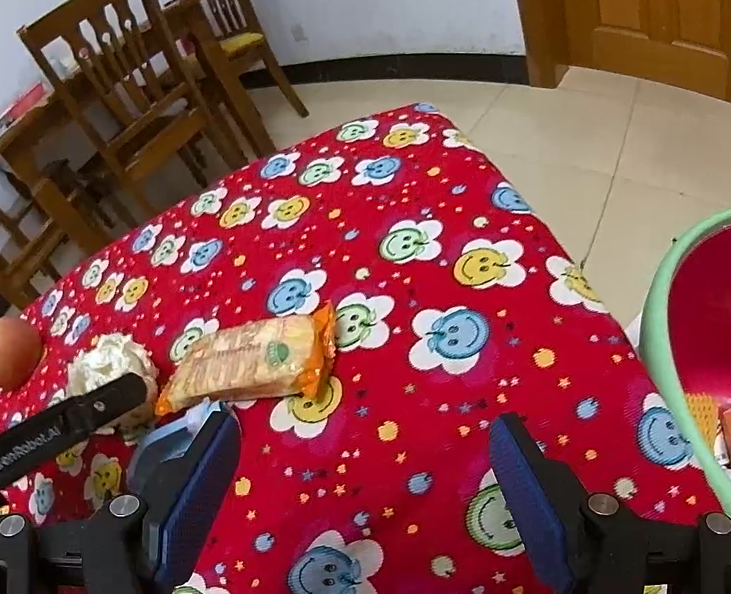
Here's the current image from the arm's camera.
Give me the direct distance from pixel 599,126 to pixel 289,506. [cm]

140.8 cm

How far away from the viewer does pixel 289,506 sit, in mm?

167 mm

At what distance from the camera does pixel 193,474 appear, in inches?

3.3 in

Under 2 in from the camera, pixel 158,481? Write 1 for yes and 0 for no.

0

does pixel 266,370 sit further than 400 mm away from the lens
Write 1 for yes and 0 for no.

0

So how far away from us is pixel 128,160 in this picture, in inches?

41.5 in

